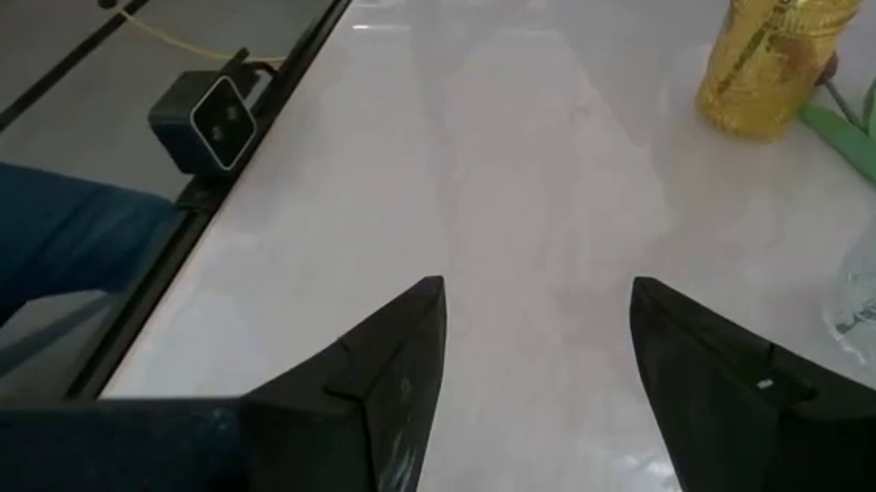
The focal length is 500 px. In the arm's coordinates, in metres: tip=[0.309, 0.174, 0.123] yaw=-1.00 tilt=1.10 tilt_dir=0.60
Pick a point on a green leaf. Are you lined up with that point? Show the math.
Green leaf: pixel (862, 129)
Spot straight below the gripper: (537, 469)
Error right in the image ~ 0.215 m
Error up in the image ~ 0.191 m
Image right, in the arm's axes = (cos(yaw), sin(yaw)) = (cos(-1.00), sin(-1.00)) = (0.540, -0.841)
Image up, in the arm's axes = (-sin(yaw), cos(yaw)) = (0.841, 0.540)
Move = error right * image right + error up * image up = 0.215 * (0.540, -0.841) + 0.191 * (0.841, 0.540) = (0.277, -0.078) m
Target = tip + move = (0.309, 0.174) + (0.277, -0.078) = (0.586, 0.096) m
Distance to move = sqrt(0.277**2 + (-0.078)**2) = 0.288 m
Lined up (within 0.02 m)? 0.288 >= 0.02, so no
